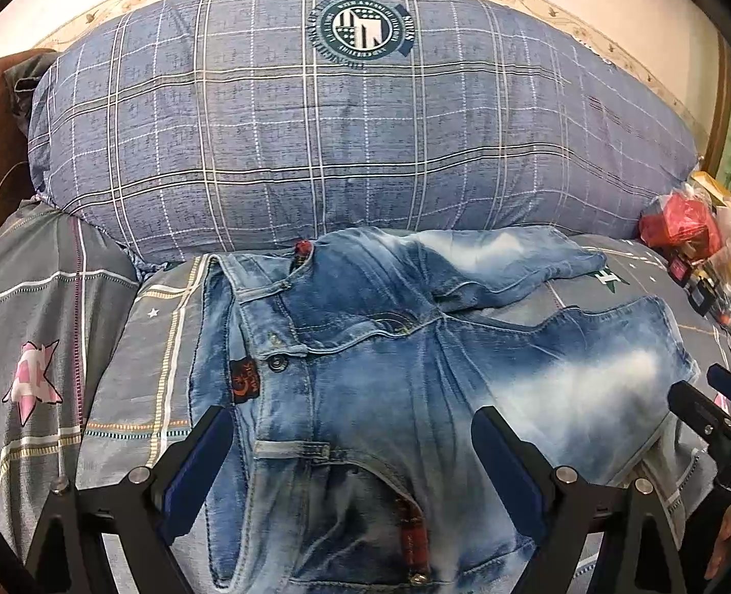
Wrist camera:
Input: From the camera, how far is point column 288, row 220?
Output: around 0.428 m
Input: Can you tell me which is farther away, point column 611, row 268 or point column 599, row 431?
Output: point column 611, row 268
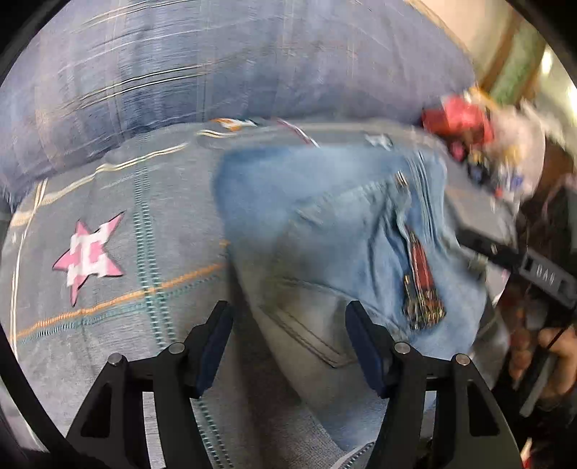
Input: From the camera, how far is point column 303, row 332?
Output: around 0.120 m
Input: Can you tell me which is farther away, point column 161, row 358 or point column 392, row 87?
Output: point column 392, row 87
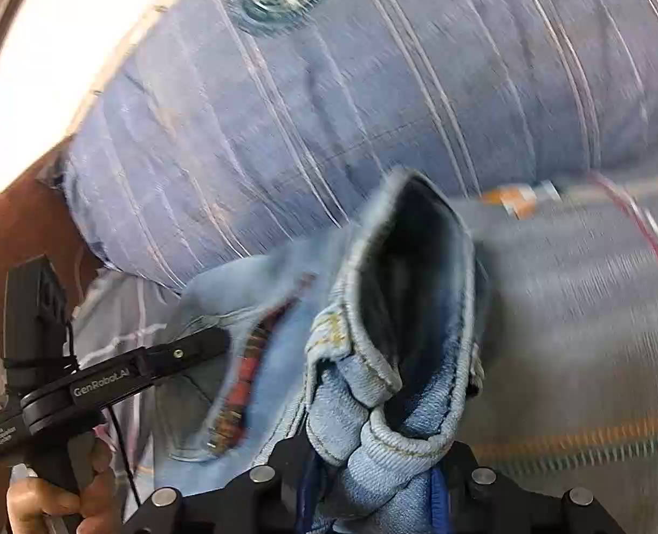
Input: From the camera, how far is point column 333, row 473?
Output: around 0.083 m
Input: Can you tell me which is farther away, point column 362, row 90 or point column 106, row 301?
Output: point column 106, row 301
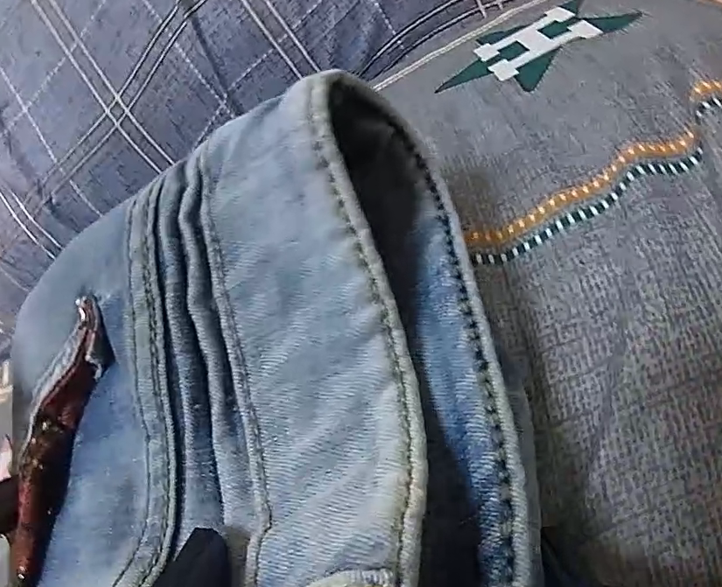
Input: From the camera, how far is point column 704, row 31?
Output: around 0.198 m
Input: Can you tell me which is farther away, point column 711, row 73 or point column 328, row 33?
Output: point column 328, row 33
